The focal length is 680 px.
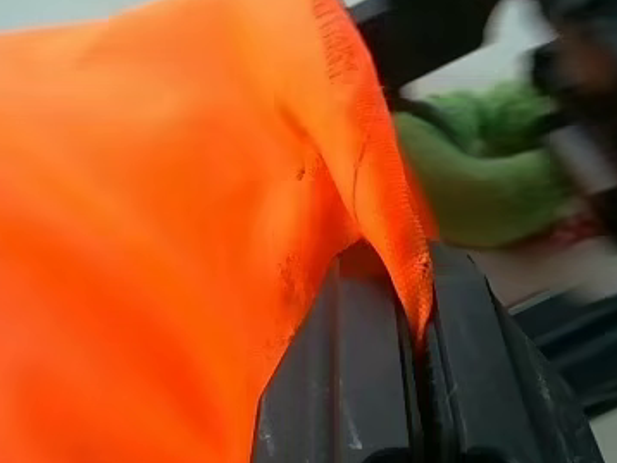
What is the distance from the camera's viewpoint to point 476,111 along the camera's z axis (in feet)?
0.617

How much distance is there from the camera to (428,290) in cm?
7.6

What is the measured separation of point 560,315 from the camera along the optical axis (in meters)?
0.103

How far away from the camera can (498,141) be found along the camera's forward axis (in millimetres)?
184

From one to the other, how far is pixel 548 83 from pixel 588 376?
0.196ft

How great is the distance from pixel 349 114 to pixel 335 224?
0.019 meters

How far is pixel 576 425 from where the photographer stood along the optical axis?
6.4 centimetres

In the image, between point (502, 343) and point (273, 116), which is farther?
point (273, 116)

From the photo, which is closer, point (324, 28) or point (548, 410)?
point (548, 410)

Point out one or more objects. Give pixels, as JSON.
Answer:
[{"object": "fabric", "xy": [69, 296]}]

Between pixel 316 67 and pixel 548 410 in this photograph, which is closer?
pixel 548 410

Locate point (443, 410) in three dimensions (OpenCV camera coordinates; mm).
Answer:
(13, 17, 65)

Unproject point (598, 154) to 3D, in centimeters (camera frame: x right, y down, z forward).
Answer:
(5.4, -1.5, 12.6)

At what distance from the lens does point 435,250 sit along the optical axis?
3.28 inches

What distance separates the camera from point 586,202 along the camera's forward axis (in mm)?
132

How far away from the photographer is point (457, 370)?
67mm
